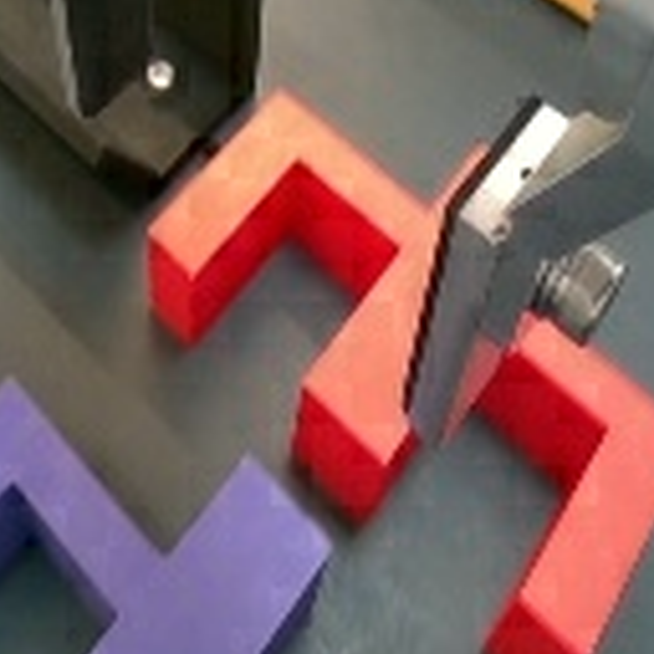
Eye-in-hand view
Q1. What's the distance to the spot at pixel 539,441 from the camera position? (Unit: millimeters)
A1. 263

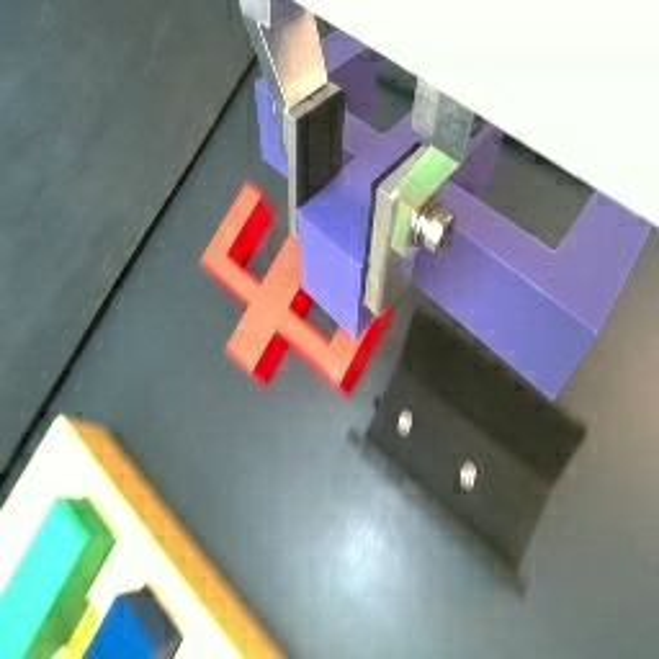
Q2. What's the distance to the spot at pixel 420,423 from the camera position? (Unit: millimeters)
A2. 297

